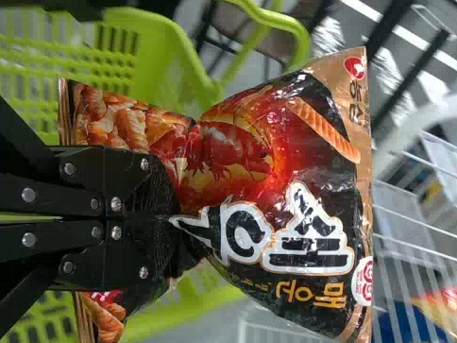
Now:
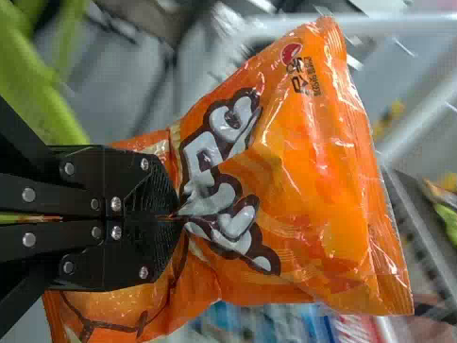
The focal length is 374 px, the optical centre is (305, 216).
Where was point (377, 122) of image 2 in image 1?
out of view
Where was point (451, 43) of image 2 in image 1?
out of view
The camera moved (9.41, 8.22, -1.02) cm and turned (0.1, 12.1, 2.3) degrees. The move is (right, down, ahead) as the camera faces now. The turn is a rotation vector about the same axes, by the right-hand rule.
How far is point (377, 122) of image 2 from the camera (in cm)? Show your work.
Same point in image 1: out of view, so can't triangulate
Depth: about 217.2 cm
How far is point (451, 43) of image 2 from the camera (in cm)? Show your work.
Same point in image 1: out of view, so can't triangulate
Depth: about 180.4 cm
